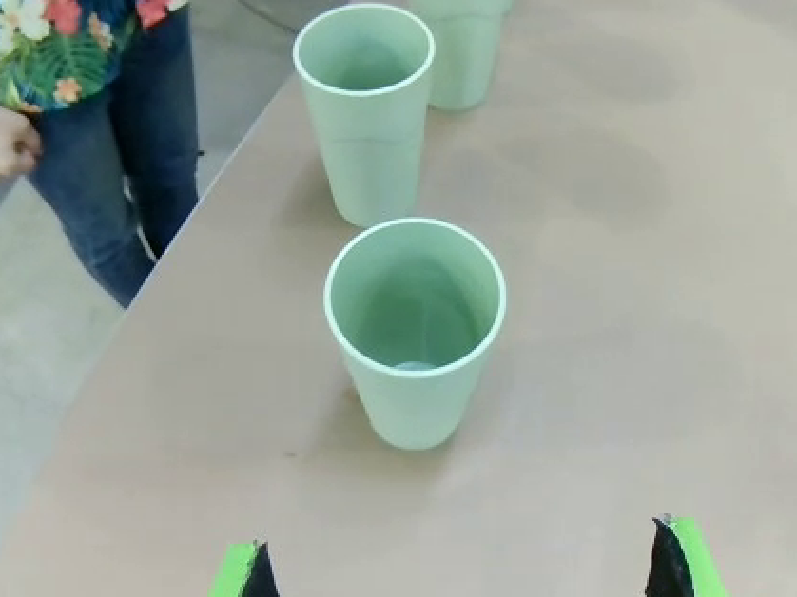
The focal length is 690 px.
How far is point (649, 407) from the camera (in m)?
0.47
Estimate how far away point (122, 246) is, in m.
1.06
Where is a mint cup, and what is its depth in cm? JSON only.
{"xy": [417, 297], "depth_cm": 40.7}
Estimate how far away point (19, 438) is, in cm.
141.6
